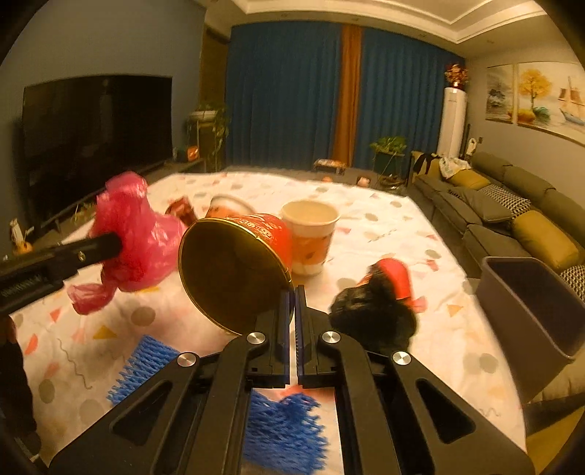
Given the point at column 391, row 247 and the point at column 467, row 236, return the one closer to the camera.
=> The point at column 391, row 247.
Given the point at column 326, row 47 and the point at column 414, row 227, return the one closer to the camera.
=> The point at column 414, row 227.
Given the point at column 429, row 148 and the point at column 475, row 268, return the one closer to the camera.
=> The point at column 475, row 268.
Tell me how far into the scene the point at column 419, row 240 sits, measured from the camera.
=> 15.4 inches.
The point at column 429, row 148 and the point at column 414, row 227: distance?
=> 127.7 inches.
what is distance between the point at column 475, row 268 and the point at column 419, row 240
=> 45.2 inches.
